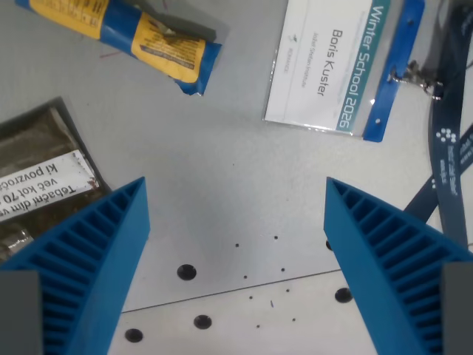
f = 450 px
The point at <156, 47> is 3.2 cm above the work surface.
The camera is 34.7 cm above the work surface.
